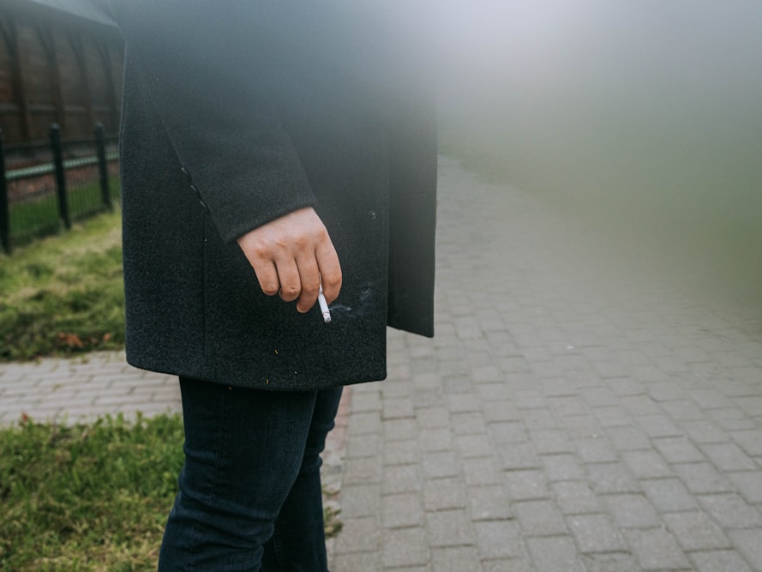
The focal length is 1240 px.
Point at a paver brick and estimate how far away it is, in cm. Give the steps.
Pixel: (695, 531)
Edges: (662, 517), (729, 544)
Size in pixels = sqrt((729 - 662)^2 + (544 - 517)^2) = 72 px
Physical size ≈ 17.8 cm
Distance = focal length * physical size / size in pixels = 1240 * 17.8 / 72 = 306.6 cm
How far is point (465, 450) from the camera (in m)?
3.758
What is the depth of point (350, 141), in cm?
205.7
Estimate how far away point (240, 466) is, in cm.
210.0
